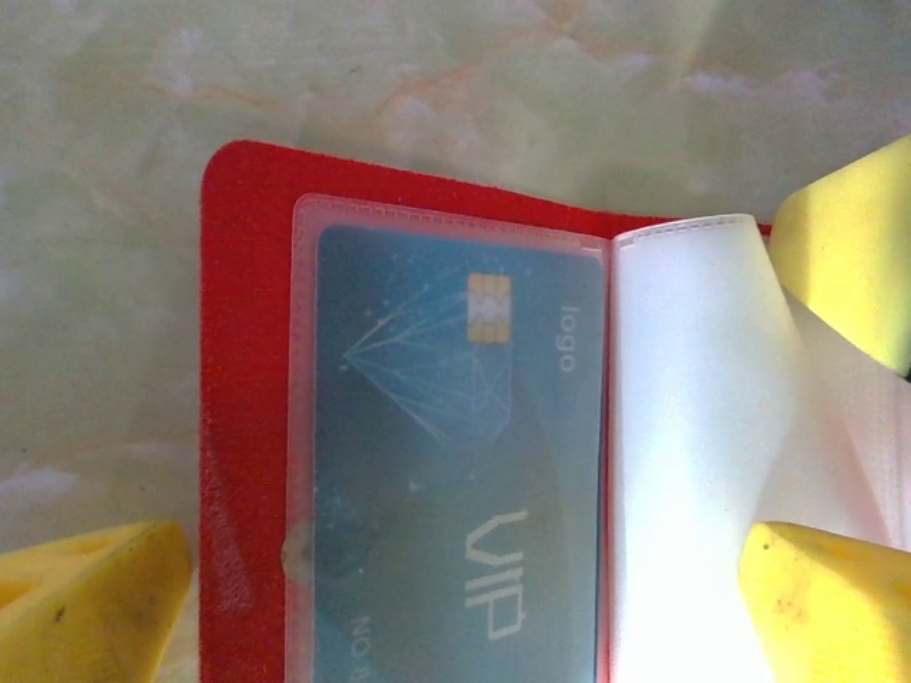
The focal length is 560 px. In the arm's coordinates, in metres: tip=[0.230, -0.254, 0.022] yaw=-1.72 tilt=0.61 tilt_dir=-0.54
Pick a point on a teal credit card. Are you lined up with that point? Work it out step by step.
Teal credit card: pixel (456, 456)
Spot straight below the gripper: (461, 515)
Offset right in the image ≈ -0.003 m
Offset up in the image ≈ 0.011 m
Image right, in the arm's axes = (cos(yaw), sin(yaw)) = (cos(-1.72), sin(-1.72)) = (-0.149, -0.989)
Image up, in the arm's axes = (-sin(yaw), cos(yaw)) = (0.989, -0.149)
Move = offset right × image right + offset up × image up = -0.003 × (-0.149, -0.989) + 0.011 × (0.989, -0.149) = (0.011, 0.001) m
Goal = tip + move = (0.230, -0.254) + (0.011, 0.001) = (0.241, -0.253) m
Distance to move = √(0.011² + 0.001²) = 0.011 m
Lined up (within 0.02 m)? 0.011 < 0.02, so yes
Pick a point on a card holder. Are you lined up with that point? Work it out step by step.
Card holder: pixel (242, 356)
Spot straight below the gripper: (461, 515)
Offset right in the image ≈ -0.034 m
Offset up in the image ≈ 0.027 m
Image right, in the arm's axes = (cos(yaw), sin(yaw)) = (cos(-1.72), sin(-1.72)) = (-0.149, -0.989)
Image up, in the arm's axes = (-sin(yaw), cos(yaw)) = (0.989, -0.149)
Move = offset right × image right + offset up × image up = -0.034 × (-0.149, -0.989) + 0.027 × (0.989, -0.149) = (0.032, 0.030) m
Goal = tip + move = (0.230, -0.254) + (0.032, 0.030) = (0.262, -0.224) m
Distance to move = √(0.032² + 0.030²) = 0.044 m
Lined up (within 0.02 m)? 0.044 ≥ 0.02, so no
